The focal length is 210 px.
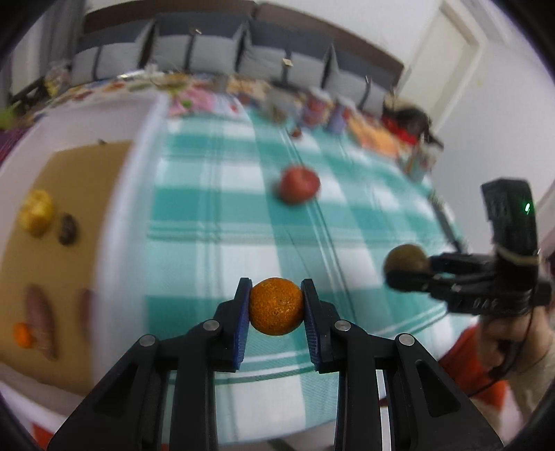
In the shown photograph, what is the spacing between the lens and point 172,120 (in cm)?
43.1

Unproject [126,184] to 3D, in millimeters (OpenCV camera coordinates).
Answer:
(-142, -43, 166)

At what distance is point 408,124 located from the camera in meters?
1.167

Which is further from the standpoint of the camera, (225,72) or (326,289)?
(225,72)

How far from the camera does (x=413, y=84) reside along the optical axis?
1.537 metres

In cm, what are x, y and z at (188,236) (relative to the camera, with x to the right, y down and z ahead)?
(-11.4, 0.9, 26.8)

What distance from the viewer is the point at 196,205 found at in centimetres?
30.2

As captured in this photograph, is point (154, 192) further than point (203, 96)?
No

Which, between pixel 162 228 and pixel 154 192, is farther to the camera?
pixel 154 192

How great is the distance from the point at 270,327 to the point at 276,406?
0.155m

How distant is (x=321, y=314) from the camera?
0.284 feet

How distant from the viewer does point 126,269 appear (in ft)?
0.468

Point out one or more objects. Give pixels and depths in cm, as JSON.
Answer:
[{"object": "small orange", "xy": [276, 306], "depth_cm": 10.4}, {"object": "checked tablecloth", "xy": [215, 208], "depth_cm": 30.9}, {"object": "tray", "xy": [114, 222], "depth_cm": 14.1}]

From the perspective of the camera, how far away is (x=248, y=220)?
0.313 m

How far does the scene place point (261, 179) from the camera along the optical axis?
0.379m

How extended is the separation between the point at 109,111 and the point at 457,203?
2.344 meters

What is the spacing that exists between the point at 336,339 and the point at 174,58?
1406 millimetres

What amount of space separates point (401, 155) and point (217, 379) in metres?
0.846
